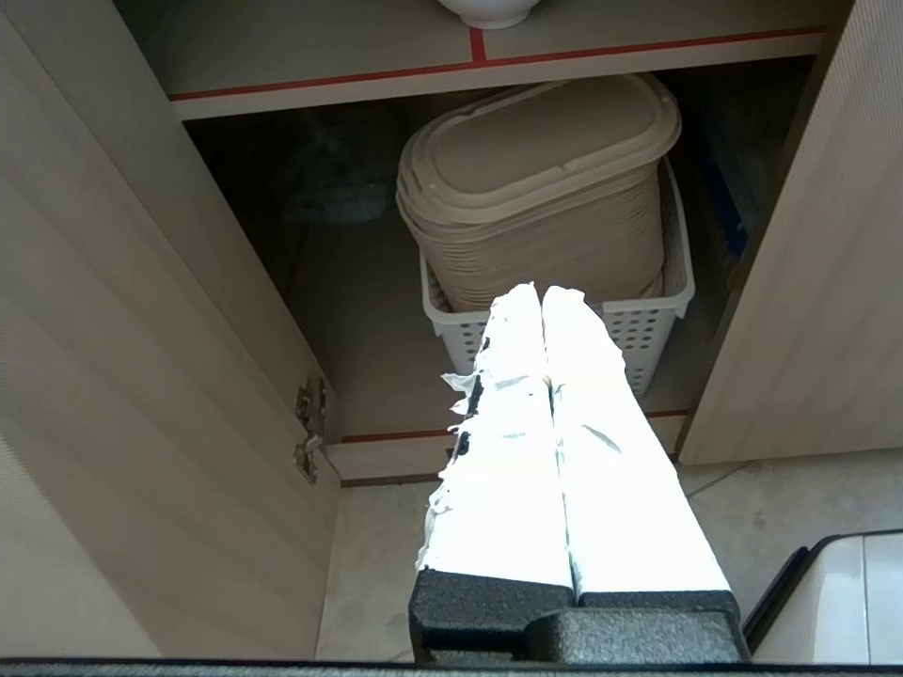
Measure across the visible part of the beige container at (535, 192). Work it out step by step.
Real span ≈ 23.3 cm
Edge pixels: (398, 203), (657, 184)
Span in the image = √((657 - 398)² + (203 - 184)²) = 260 px
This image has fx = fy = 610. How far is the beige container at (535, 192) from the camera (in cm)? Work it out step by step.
Distance from the camera = focal length × real span / span in the image = 610 × 23.3 / 260 = 54.7 cm
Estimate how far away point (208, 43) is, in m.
0.47
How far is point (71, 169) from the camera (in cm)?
33.8
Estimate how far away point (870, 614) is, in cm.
43.6
